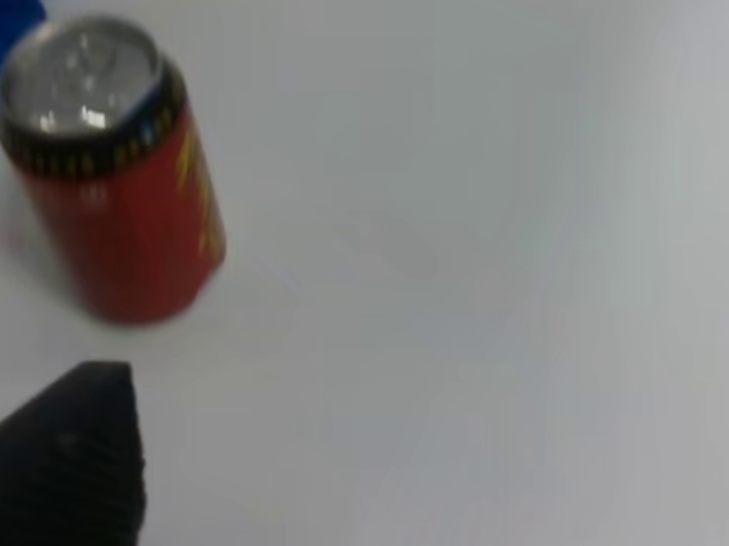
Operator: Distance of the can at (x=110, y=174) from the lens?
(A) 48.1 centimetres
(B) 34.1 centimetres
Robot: (B)
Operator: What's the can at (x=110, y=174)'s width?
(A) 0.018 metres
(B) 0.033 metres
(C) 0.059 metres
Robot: (C)
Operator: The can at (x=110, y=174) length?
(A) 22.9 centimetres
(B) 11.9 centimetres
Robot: (B)
